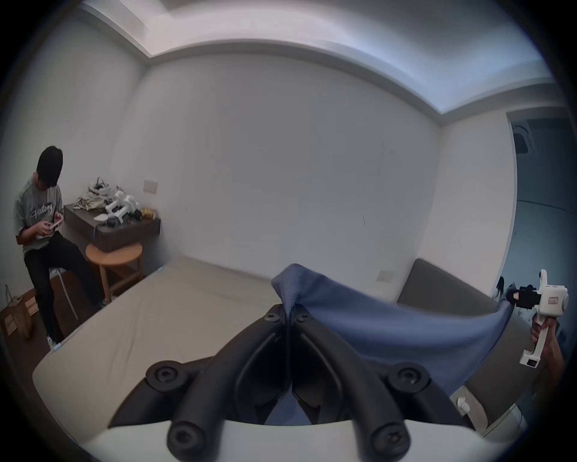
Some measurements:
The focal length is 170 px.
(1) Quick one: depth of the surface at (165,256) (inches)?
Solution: 49.8 inches
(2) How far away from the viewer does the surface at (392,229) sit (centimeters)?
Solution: 120.5 centimeters
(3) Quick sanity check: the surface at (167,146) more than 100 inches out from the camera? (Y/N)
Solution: N
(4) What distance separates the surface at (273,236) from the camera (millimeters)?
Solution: 1225 millimeters
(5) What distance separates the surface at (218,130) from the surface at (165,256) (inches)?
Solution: 45.5 inches
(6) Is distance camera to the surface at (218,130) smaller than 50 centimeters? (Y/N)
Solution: N
